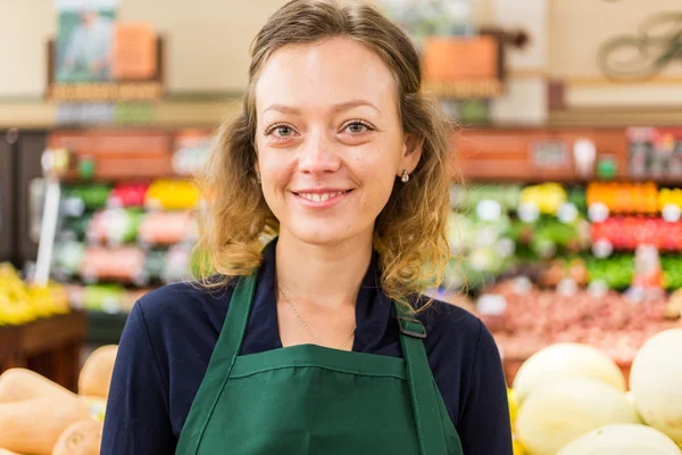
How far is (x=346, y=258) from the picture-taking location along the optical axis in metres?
1.56

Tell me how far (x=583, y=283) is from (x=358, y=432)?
5780 millimetres

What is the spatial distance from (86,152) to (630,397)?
6944 mm

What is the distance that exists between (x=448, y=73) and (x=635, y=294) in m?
2.48

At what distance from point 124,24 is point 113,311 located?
2787 mm

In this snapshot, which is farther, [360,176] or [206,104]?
[206,104]

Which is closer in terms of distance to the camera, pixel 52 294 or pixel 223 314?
pixel 223 314

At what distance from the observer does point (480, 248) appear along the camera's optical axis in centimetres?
682

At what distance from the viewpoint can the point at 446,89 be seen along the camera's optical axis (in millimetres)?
7547

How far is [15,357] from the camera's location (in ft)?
15.8

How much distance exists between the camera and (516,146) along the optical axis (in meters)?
7.09

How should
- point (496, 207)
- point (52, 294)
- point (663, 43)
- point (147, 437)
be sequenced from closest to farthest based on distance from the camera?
point (147, 437), point (52, 294), point (496, 207), point (663, 43)

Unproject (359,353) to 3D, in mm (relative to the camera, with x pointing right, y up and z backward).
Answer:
(32, -215, -1444)

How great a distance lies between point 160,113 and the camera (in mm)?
9148

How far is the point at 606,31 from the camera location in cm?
834

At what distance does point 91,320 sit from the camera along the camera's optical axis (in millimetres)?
7793

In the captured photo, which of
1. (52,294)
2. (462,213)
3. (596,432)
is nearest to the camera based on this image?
(596,432)

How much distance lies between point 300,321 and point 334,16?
54 centimetres

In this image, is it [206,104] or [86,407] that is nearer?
[86,407]

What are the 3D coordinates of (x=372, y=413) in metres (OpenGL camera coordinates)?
(0.05, -0.31, -1.40)

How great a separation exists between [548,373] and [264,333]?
1.02m

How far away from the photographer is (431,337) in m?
1.53

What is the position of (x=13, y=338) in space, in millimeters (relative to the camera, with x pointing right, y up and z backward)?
(-1857, -627, -4773)
